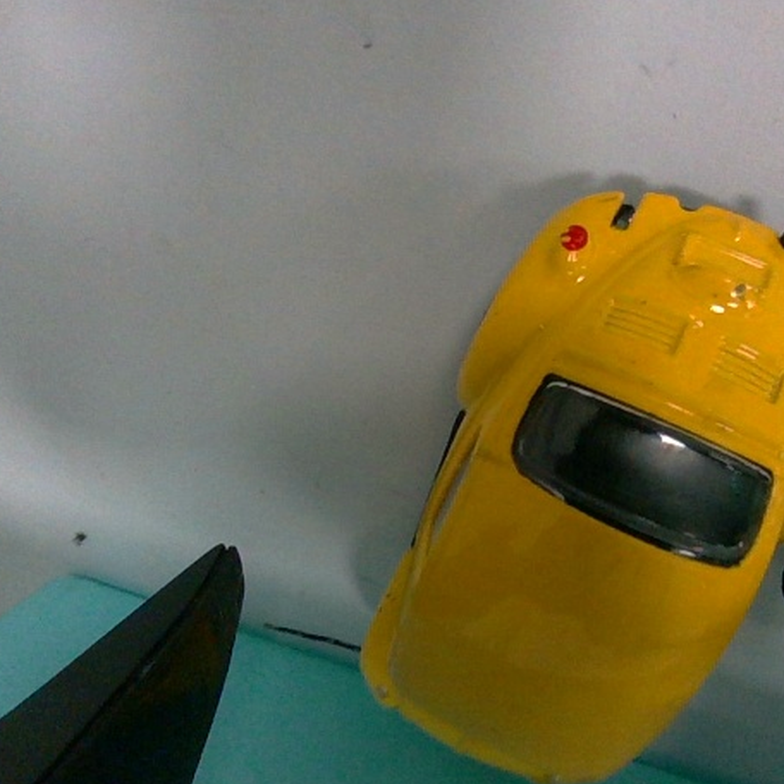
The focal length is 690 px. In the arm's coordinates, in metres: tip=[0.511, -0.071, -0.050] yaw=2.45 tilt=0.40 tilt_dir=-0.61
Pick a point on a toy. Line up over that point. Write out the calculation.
Toy: at (666, 385)
Spot straight below the gripper: (501, 549)
Offset right in the picture ≈ 0.018 m
Offset up in the picture ≈ 0.036 m
Picture right, in the arm's axes = (cos(yaw), sin(yaw)) = (cos(2.45), sin(2.45)) = (-0.770, 0.638)
Picture up, in the arm's axes = (-sin(yaw), cos(yaw)) = (-0.638, -0.770)
Move = offset right · picture right + offset up · picture up = 0.018 · (-0.770, 0.638) + 0.036 · (-0.638, -0.770) = (-0.037, -0.016) m
New position = tip + move = (0.511, -0.071) + (-0.037, -0.016) = (0.474, -0.087) m
Distance to move = √((-0.037)² + (-0.016)²) = 0.040 m
Lined up to begin with (within 0.02 m)? 0.040 ≥ 0.02, so no
